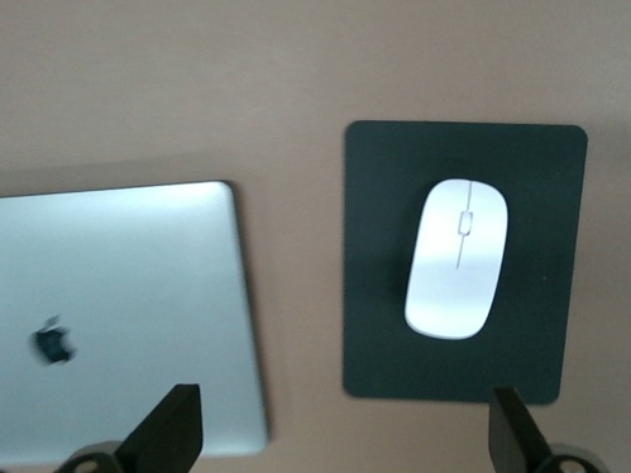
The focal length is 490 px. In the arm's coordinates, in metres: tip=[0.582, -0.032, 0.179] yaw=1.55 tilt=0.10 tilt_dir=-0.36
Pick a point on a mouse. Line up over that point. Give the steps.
Mouse: pixel (460, 247)
Going straight down, the gripper lands at: (370, 265)
Gap right in the picture ≈ 0.061 m
Gap up in the picture ≈ 0.019 m
Picture right, in the arm's axes = (cos(yaw), sin(yaw)) = (cos(1.55), sin(1.55)) = (0.021, 1.000)
Picture up, in the arm's axes = (-sin(yaw), cos(yaw)) = (-1.000, 0.021)
Move = gap right × picture right + gap up × picture up = 0.061 × (0.021, 1.000) + 0.019 × (-1.000, 0.021) = (-0.018, 0.061) m
Target = tip + move = (0.582, -0.032) + (-0.018, 0.061) = (0.564, 0.029) m
Distance to move = √((-0.018)² + 0.061²) = 0.064 m
Lined up already (within 0.02 m)? 0.064 ≥ 0.02, so no
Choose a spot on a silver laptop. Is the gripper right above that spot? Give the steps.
Silver laptop: pixel (109, 297)
Going straight down, the gripper lands at: (370, 265)
Gap right in the picture ≈ -0.190 m
Gap up in the picture ≈ -0.019 m
Picture right, in the arm's axes = (cos(yaw), sin(yaw)) = (cos(1.55), sin(1.55)) = (0.021, 1.000)
Picture up, in the arm's axes = (-sin(yaw), cos(yaw)) = (-1.000, 0.021)
Move = gap right × picture right + gap up × picture up = -0.190 × (0.021, 1.000) + (-0.019) × (-1.000, 0.021) = (0.015, -0.190) m
Target = tip + move = (0.582, -0.032) + (0.015, -0.190) = (0.597, -0.222) m
Distance to move = √(0.015² + (-0.190)²) = 0.191 m
Lined up (within 0.02 m)? 0.191 ≥ 0.02, so no
